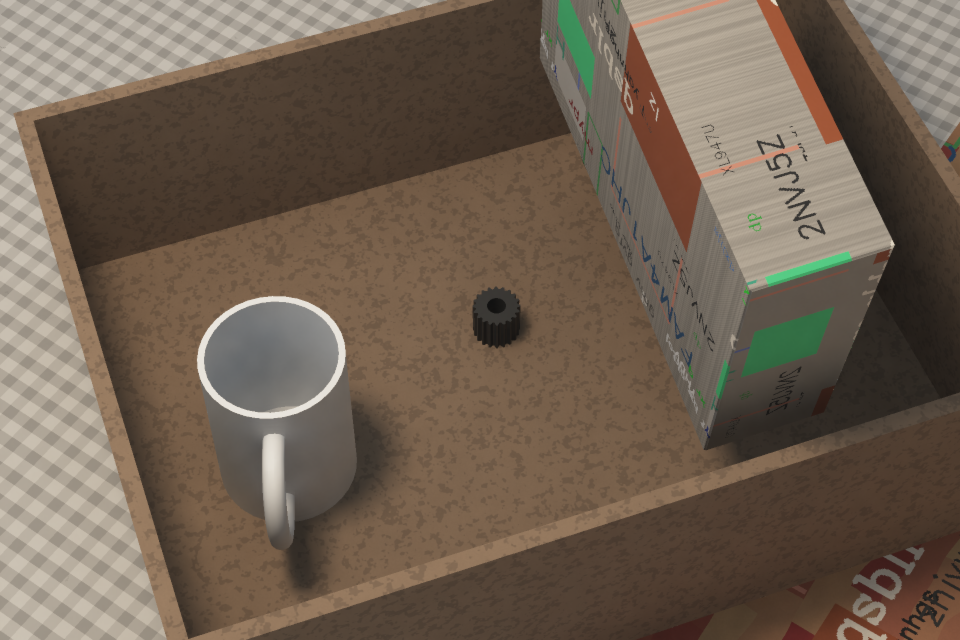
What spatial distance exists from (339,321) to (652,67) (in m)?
0.29

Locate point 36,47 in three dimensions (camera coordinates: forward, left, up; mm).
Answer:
(1096, 252, 155)

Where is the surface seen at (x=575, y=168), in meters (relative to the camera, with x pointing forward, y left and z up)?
(1.038, -0.052, 0.082)

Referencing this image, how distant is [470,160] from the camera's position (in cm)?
104.1

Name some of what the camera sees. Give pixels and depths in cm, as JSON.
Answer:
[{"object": "gear", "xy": [496, 317], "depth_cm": 95.6}, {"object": "box", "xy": [722, 198], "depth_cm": 72.5}]

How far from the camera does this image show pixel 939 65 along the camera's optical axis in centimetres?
108.5

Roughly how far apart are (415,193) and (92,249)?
17.2 centimetres

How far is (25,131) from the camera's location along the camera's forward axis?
0.90 m

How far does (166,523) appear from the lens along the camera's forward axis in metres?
0.91

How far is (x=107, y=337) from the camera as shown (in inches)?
38.37

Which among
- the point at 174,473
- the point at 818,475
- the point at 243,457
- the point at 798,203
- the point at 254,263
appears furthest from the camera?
the point at 254,263

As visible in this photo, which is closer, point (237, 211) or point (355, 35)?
point (355, 35)

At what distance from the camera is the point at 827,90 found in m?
0.98

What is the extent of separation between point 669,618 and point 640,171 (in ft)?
0.68

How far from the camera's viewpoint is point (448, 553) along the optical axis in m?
0.90

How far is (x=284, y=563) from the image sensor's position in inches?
35.41

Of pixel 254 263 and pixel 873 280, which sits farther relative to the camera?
pixel 254 263
